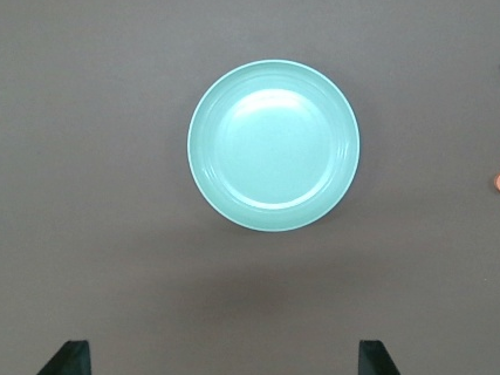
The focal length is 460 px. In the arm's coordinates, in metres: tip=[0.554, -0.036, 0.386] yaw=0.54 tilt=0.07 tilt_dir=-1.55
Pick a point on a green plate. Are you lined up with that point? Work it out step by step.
Green plate: at (272, 133)
Where the gripper would land: (256, 183)
Gap right in the picture ≈ 0.019 m
Gap up in the picture ≈ 0.059 m
Picture right, in the arm's axes = (cos(yaw), sin(yaw)) = (cos(0.54), sin(0.54)) = (0.858, 0.514)
Picture up, in the arm's axes = (-sin(yaw), cos(yaw)) = (-0.514, 0.858)
Move = gap right * picture right + gap up * picture up = 0.019 * (0.858, 0.514) + 0.059 * (-0.514, 0.858) = (-0.014, 0.060) m
Target = tip + move = (0.554, -0.036) + (-0.014, 0.060) = (0.540, 0.024) m
Length of the move = sqrt((-0.014)^2 + 0.060^2) = 0.062 m
Lined up (within 0.02 m)? 0.062 >= 0.02, so no
